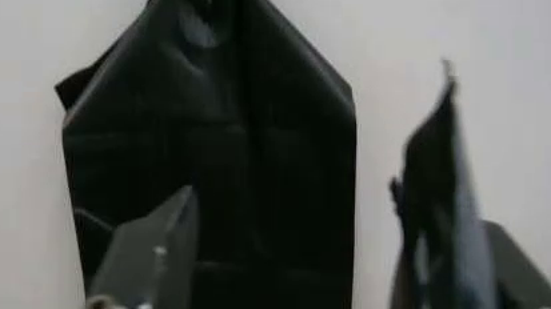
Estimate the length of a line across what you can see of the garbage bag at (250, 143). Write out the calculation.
Physical size ≈ 30.3 cm
Endpoints: (63, 143), (355, 143)
Size in the image = 355 - 63 = 292 px
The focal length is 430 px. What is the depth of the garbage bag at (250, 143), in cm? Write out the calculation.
Depth = focal length · physical size / size in the image = 430 · 30.3 / 292 = 44.6 cm
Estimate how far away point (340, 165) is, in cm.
44.0
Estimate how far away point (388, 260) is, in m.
0.50
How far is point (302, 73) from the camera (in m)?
0.43
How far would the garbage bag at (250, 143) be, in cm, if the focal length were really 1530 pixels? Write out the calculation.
Depth = focal length · physical size / size in the image = 1530 · 30.3 / 292 = 158.8 cm
